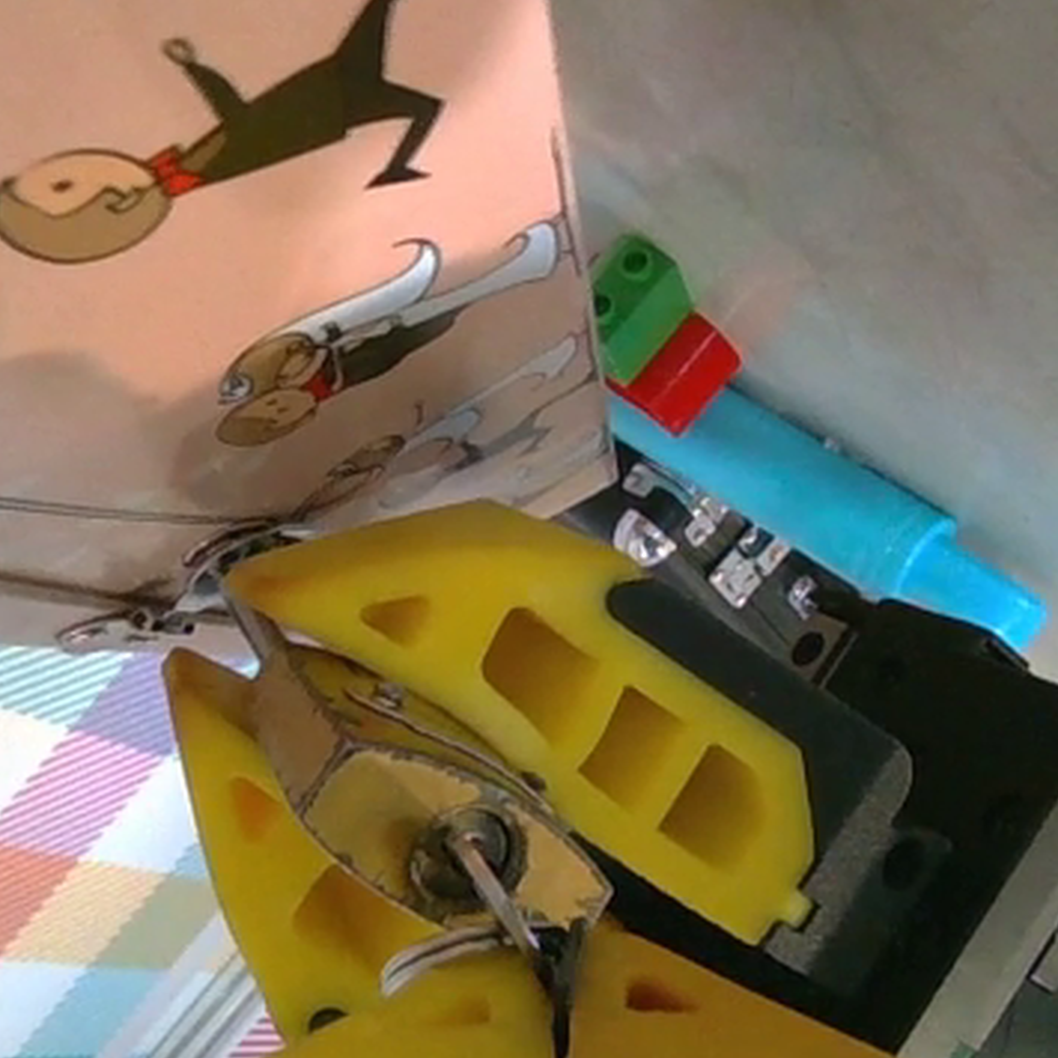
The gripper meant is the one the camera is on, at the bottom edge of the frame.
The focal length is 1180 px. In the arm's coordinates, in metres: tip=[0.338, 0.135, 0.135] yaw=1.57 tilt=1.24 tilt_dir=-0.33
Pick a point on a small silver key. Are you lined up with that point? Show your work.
Small silver key: pixel (508, 886)
Going straight down, the gripper lands: right of the picture
Error right in the picture: about -0.009 m
Error up in the picture: about -0.003 m
Picture right, in the arm's axes = (cos(yaw), sin(yaw)) = (cos(1.57), sin(1.57)) = (0.001, 1.000)
Picture up, in the arm's axes = (-sin(yaw), cos(yaw)) = (-1.000, 0.001)
Move = error right * picture right + error up * picture up = -0.009 * (0.001, 1.000) + (-0.003) * (-1.000, 0.001) = (0.003, -0.009) m
New position = tip + move = (0.338, 0.135) + (0.003, -0.009) = (0.341, 0.126) m
Distance to move = sqrt(0.003^2 + (-0.009)^2) = 0.009 m
Lined up (within 0.02 m)? 0.009 < 0.02, so yes
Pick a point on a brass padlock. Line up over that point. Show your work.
Brass padlock: pixel (379, 809)
Going straight down, the gripper lands: right of the picture
Error right in the picture: about -0.021 m
Error up in the picture: about 0.000 m
Picture right, in the arm's axes = (cos(yaw), sin(yaw)) = (cos(1.57), sin(1.57)) = (0.001, 1.000)
Picture up, in the arm's axes = (-sin(yaw), cos(yaw)) = (-1.000, 0.001)
Move = error right * picture right + error up * picture up = -0.021 * (0.001, 1.000) + 0.000 * (-1.000, 0.001) = (0.000, -0.021) m
New position = tip + move = (0.338, 0.135) + (0.000, -0.021) = (0.338, 0.114) m
Distance to move = sqrt(0.000^2 + (-0.021)^2) = 0.021 m
Lined up to begin with (within 0.02 m)? 0.021 >= 0.02, so no
